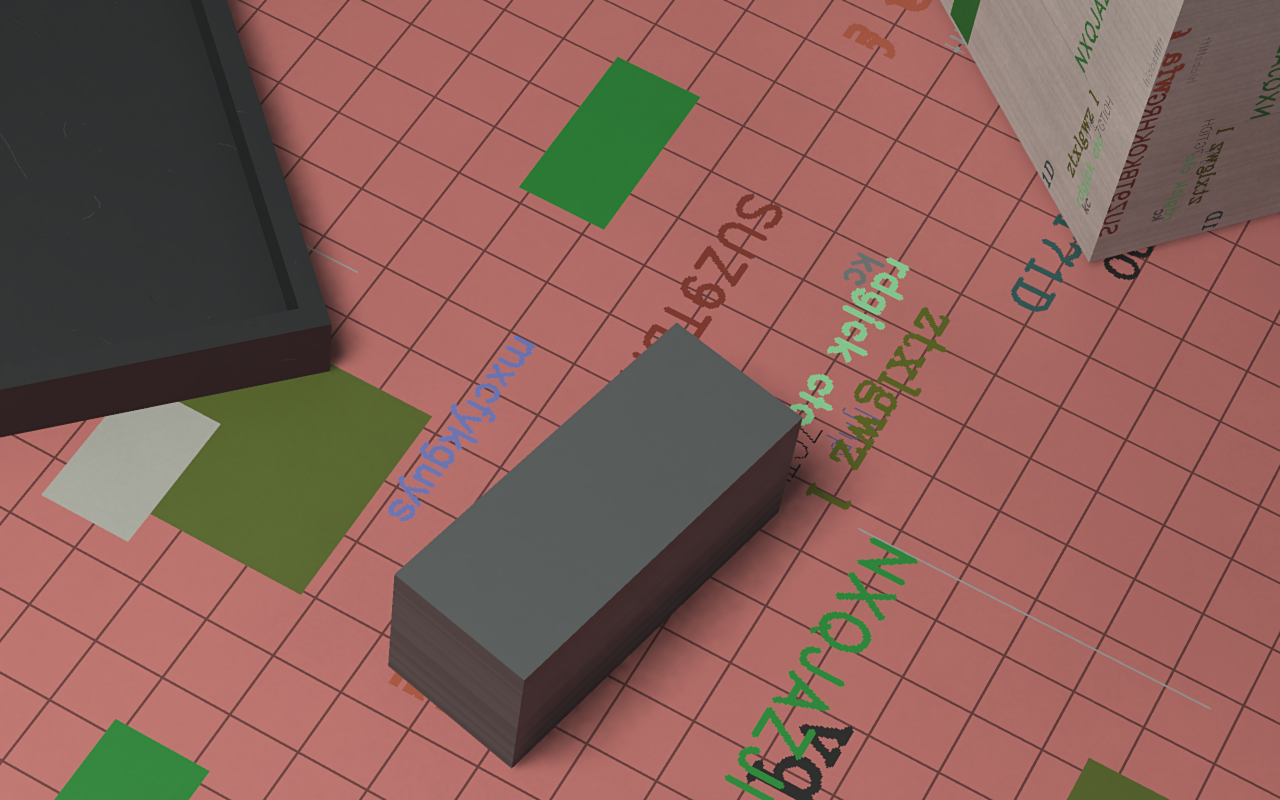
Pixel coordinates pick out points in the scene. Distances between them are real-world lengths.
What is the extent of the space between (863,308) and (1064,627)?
0.07 metres

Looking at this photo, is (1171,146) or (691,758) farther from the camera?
(1171,146)

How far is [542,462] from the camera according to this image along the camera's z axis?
460 mm

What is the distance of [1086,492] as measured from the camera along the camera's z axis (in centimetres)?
49.9

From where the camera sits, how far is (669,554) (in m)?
0.46

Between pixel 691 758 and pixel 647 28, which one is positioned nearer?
pixel 691 758

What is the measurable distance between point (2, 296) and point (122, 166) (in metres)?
0.03

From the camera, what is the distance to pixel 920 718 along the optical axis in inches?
18.59

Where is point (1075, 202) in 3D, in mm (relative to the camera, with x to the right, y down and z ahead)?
(73, -33, 523)

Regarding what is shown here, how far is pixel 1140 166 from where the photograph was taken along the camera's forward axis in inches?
19.88

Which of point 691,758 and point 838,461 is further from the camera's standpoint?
point 838,461

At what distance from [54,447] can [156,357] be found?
2.2cm

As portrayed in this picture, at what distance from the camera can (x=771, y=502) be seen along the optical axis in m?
0.48

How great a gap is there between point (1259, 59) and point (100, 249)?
7.34 inches

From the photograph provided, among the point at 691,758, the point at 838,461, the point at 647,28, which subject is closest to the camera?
the point at 691,758

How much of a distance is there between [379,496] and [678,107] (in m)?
0.10

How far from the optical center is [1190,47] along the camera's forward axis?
48.2 centimetres

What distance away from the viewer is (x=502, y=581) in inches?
17.62

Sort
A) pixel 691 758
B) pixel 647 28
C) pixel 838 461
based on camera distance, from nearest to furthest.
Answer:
pixel 691 758 < pixel 838 461 < pixel 647 28

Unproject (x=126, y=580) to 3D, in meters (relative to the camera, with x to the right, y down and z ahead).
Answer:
(-0.077, 0.027, 0.472)

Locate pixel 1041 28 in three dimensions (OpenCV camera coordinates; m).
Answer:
(0.066, -0.061, 0.519)

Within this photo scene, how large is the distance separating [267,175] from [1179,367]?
0.498ft

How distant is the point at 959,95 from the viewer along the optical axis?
0.54 metres
